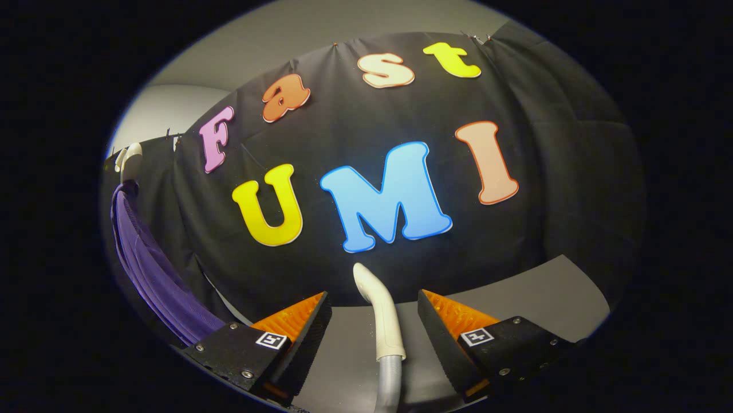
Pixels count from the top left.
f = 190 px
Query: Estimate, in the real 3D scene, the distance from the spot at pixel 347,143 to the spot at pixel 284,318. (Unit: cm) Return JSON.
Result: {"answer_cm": 55.0}
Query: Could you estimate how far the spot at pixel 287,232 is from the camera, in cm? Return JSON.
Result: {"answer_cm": 63.4}
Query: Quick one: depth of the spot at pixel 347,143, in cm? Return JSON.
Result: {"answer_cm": 53.7}
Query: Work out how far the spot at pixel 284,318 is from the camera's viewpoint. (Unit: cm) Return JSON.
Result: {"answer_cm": 9.6}
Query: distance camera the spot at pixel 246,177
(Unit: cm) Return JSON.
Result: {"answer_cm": 62.3}
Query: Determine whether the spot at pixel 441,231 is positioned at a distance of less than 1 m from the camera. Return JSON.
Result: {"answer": true}
